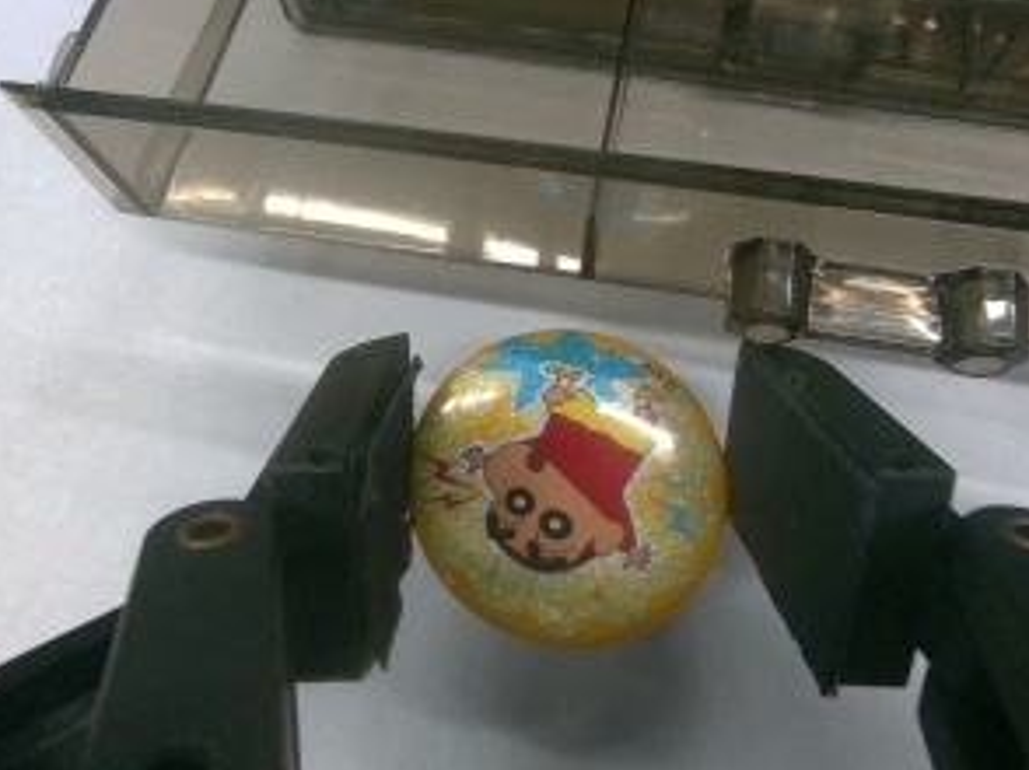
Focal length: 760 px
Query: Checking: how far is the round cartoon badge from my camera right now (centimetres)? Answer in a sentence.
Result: The depth is 8.5 centimetres.
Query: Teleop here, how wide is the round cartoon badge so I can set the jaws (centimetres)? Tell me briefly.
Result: roughly 3.5 centimetres
